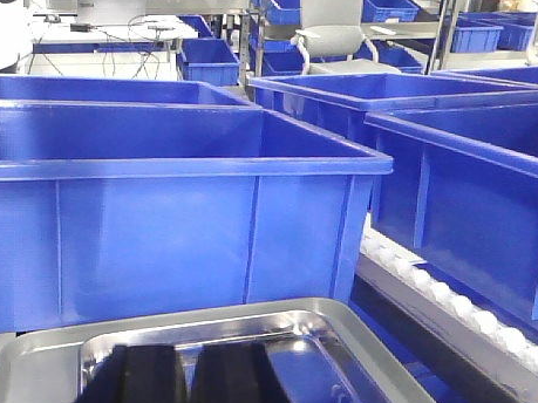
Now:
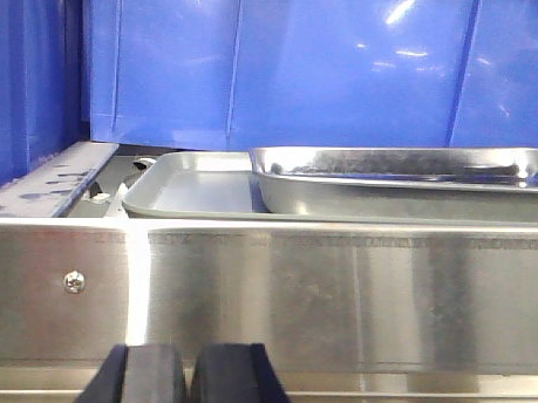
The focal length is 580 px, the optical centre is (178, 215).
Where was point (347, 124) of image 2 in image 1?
[163, 291]
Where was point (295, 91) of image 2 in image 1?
[117, 273]
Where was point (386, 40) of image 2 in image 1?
[188, 224]
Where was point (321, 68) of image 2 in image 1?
[137, 252]
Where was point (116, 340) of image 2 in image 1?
out of view
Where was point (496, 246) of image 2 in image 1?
out of view
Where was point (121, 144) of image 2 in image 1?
out of view
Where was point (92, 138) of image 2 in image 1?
out of view
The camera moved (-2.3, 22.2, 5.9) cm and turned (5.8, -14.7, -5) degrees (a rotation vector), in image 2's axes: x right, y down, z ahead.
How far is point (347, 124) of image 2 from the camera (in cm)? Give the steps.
Match in image 1: (163, 291)
Lens distortion: small
Without the rotation = (163, 291) rotated by (-5.8, 14.7, 5) degrees = (306, 360)
Shift in y = 360 - 124 = 236 px
Pixels from centre = 360 - 215 = 145 px
Depth = (focal length * move down - pixels from centre * move ahead) / shift = (580 * 22.2 - 145 * 5.9) / 236 = (12876 - 855.5) / 236 = 12020.5 / 236 = 50.9 cm
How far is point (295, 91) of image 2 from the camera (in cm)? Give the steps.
Match in image 1: (117, 273)
Lens distortion: small
Without the rotation = (117, 273) rotated by (-5.8, 14.7, 5) degrees = (259, 335)
Shift in y = 335 - 91 = 244 px
Pixels from centre = 335 - 215 = 120 px
Depth = (focal length * move down - pixels from centre * move ahead) / shift = (580 * 22.2 - 120 * 5.9) / 244 = (12876 - 708) / 244 = 12168 / 244 = 49.9 cm
